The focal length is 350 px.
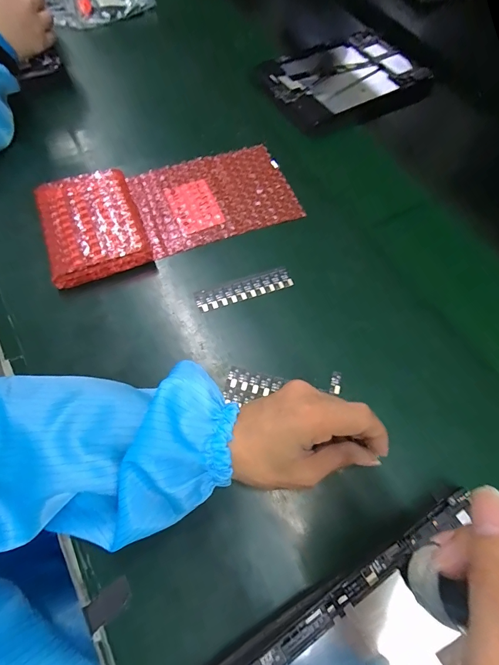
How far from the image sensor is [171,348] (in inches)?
12.96

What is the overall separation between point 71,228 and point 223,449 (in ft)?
0.883

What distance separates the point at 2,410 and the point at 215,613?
203 millimetres

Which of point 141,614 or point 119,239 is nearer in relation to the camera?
point 141,614

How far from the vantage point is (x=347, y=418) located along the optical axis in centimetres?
21.8

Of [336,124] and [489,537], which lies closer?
[489,537]

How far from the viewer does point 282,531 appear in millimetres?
269

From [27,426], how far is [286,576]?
211mm

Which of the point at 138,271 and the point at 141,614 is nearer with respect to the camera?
the point at 141,614

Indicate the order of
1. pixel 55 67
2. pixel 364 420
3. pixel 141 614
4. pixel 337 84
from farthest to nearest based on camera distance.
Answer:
pixel 337 84 > pixel 55 67 > pixel 141 614 > pixel 364 420

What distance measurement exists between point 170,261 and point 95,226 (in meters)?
0.080

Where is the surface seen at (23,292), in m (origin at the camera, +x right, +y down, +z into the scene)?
(-0.226, -0.040, 0.351)

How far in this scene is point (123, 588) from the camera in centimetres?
24.9

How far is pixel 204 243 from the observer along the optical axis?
1.246 ft

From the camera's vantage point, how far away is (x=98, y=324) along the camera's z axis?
33.6 cm

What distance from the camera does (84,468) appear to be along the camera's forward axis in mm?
235

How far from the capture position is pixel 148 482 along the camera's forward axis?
0.795ft

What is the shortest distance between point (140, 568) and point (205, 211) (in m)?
0.337

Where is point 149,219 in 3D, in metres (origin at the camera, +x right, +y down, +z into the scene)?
(-0.110, -0.125, 0.386)

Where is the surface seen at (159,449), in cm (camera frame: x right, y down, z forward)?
(-5.7, 7.4, 22.3)

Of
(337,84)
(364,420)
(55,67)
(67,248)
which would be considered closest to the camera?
(364,420)

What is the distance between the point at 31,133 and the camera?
0.464m

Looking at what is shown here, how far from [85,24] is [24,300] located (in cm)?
49.5
